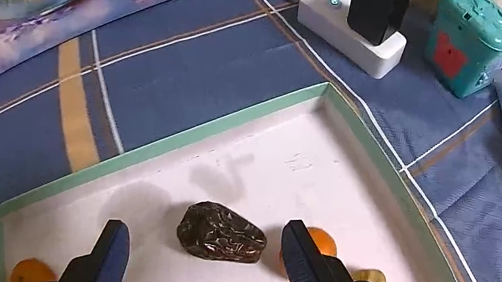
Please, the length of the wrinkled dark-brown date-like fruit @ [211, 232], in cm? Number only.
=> 5.4
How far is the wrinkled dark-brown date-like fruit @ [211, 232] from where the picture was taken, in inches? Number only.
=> 7.6
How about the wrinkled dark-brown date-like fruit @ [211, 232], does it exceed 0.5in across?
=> Yes
